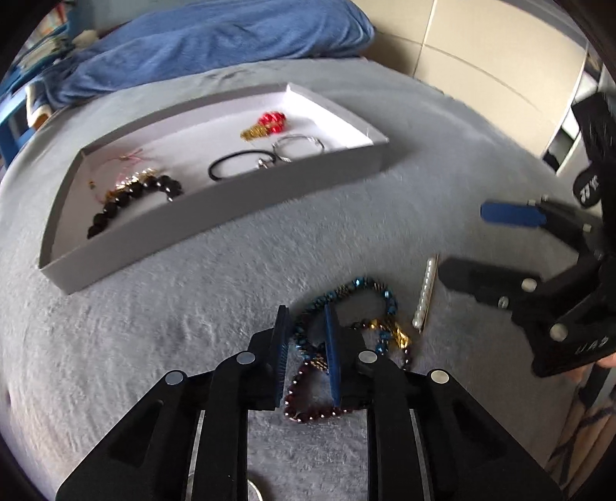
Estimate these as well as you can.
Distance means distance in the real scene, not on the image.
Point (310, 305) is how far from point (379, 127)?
27.3 cm
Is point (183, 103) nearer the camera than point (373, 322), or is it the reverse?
Point (373, 322)
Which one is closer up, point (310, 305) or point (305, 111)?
Point (310, 305)
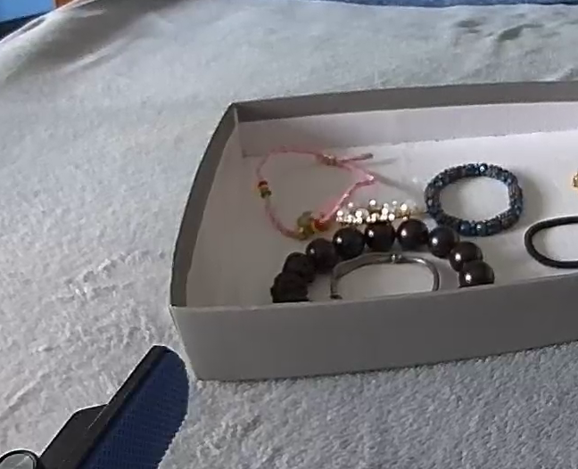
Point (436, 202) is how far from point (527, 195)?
5.3 cm
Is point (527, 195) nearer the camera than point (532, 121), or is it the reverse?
Point (527, 195)
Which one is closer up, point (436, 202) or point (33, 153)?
Point (436, 202)
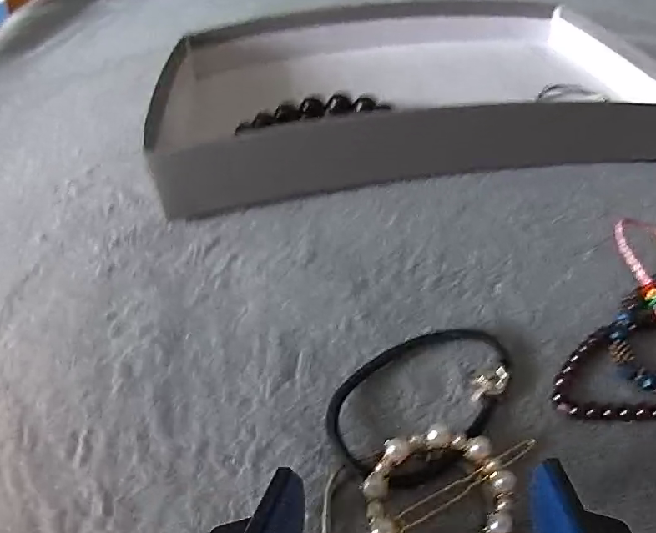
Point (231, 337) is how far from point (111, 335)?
4.9 cm
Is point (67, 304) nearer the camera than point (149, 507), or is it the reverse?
Point (149, 507)
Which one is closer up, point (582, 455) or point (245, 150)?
Point (582, 455)
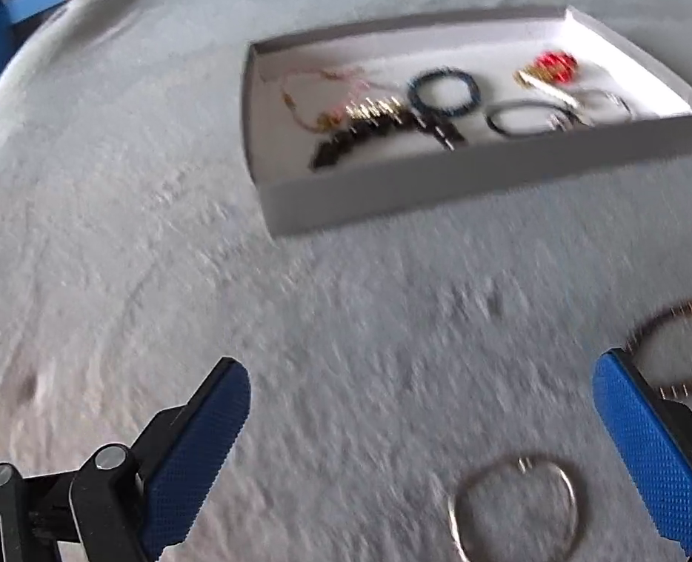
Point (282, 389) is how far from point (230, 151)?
17.3 cm
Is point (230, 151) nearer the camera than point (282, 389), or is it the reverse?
Point (282, 389)
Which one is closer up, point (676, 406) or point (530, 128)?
Point (676, 406)
